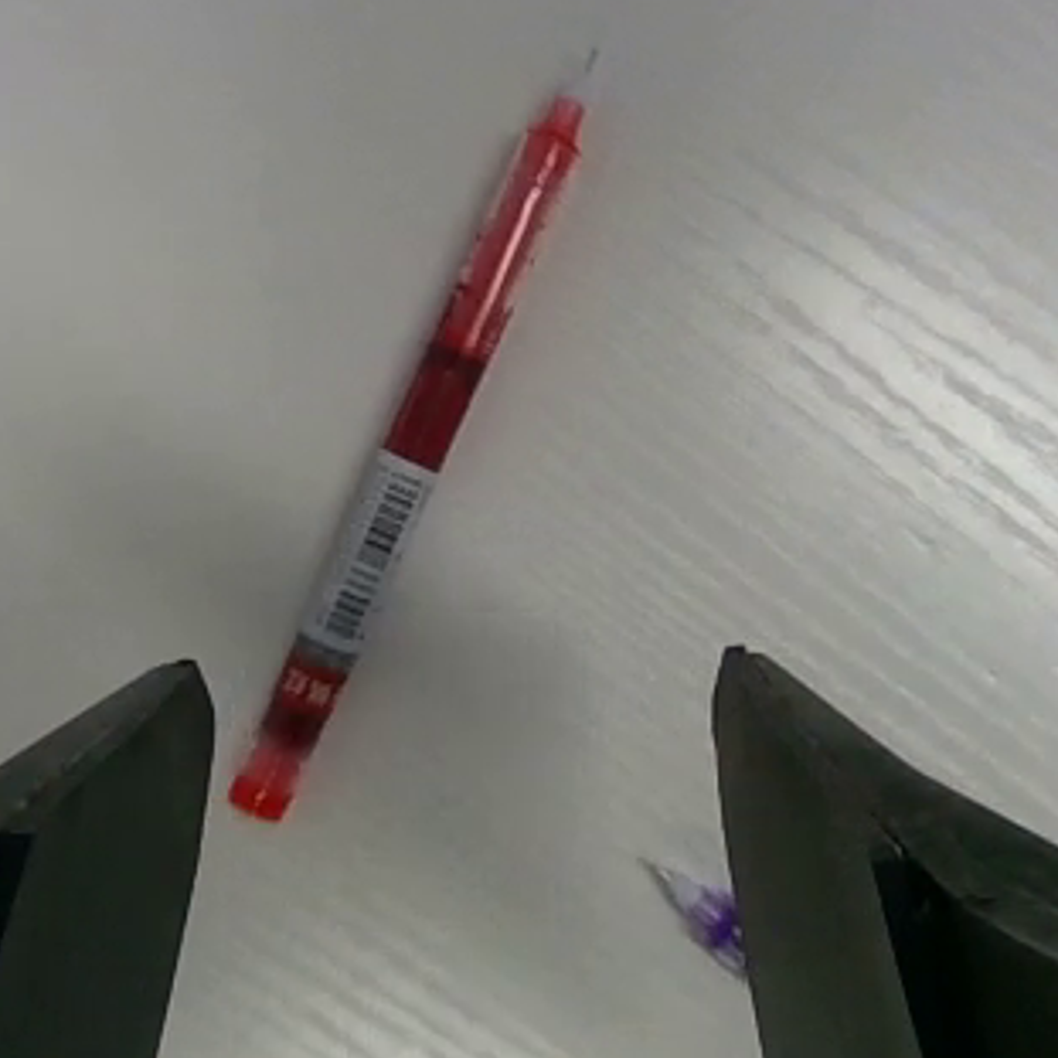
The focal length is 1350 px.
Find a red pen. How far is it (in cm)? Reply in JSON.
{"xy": [406, 467], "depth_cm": 20.3}
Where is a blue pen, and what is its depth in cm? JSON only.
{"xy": [709, 930], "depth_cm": 20.9}
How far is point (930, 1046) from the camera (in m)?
0.07
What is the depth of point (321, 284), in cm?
20.5
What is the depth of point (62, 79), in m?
0.20
